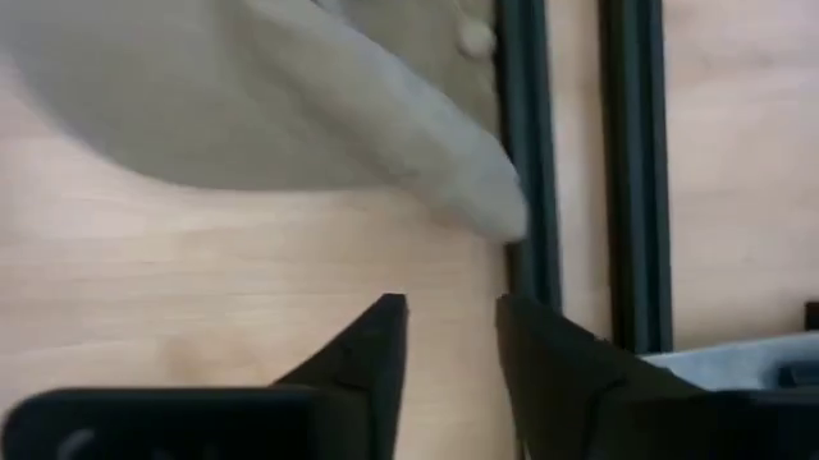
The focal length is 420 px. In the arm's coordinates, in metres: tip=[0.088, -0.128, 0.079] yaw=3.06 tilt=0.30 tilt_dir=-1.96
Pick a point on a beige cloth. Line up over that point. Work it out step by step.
Beige cloth: at (202, 87)
Going straight down, the gripper lands at: (419, 258)
Offset right in the picture: about -0.097 m
Offset up in the picture: about 0.077 m
Picture right, in the arm's axes = (cos(yaw), sin(yaw)) = (cos(3.06), sin(3.06)) = (-0.997, 0.082)
Picture up, in the arm's axes = (-sin(yaw), cos(yaw)) = (-0.082, -0.997)
Move = offset right * picture right + offset up * picture up = -0.097 * (-0.997, 0.082) + 0.077 * (-0.082, -0.997) = (0.090, -0.085) m
Target = tip + move = (0.088, -0.128) + (0.090, -0.085) = (0.178, -0.213) m
Distance to move = sqrt(0.090^2 + (-0.085)^2) = 0.124 m
Lined up before the move (within 0.02 m)? 0.124 >= 0.02, so no
